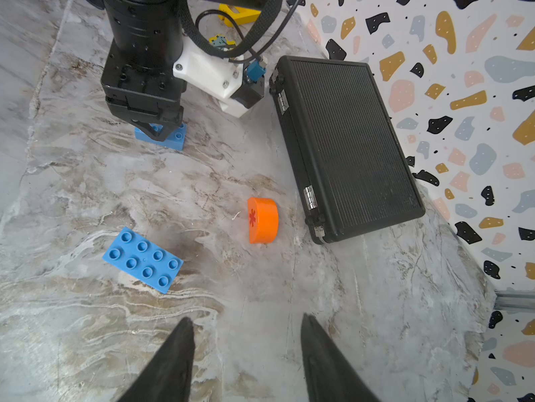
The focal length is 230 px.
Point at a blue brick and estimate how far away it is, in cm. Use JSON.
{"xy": [132, 253], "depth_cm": 20.7}
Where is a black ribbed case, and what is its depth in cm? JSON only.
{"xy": [355, 182], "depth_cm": 35.3}
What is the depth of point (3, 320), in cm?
22.0
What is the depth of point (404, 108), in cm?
49.5
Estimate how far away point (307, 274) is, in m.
0.352
